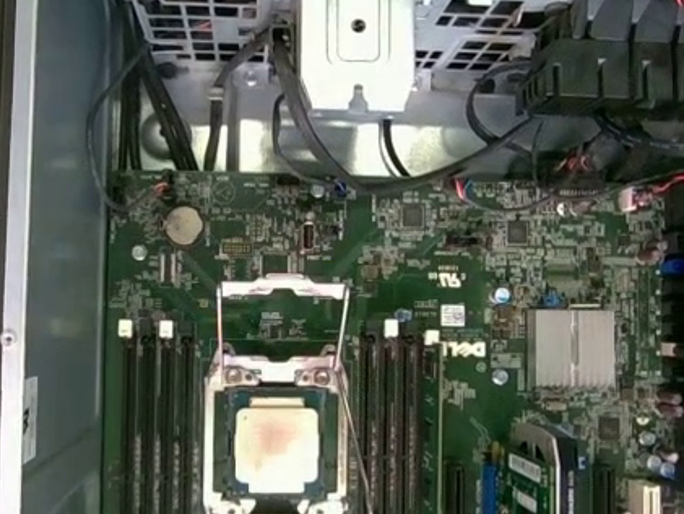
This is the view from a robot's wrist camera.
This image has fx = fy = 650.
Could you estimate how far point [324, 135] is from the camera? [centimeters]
36.9 cm
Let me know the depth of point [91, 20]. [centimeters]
30.2 cm
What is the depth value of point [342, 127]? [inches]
14.6 in
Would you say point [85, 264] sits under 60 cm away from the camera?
Yes
